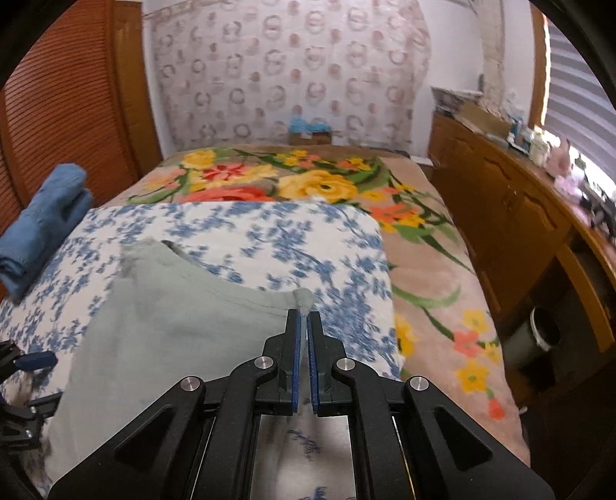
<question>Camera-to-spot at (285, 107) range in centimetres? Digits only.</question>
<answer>164.0</answer>
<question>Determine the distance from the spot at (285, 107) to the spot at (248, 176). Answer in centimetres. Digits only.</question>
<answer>105.0</answer>
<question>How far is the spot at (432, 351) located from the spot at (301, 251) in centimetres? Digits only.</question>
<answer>37.6</answer>
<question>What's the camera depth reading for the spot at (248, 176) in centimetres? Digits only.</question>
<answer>100.5</answer>
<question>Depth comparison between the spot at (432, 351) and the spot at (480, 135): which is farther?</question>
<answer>spot at (480, 135)</answer>
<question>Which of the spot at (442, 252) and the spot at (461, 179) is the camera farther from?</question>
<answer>spot at (461, 179)</answer>
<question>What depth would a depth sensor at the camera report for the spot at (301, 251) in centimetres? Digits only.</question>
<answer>24.0</answer>
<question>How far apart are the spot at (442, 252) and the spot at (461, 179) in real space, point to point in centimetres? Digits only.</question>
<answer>100.6</answer>
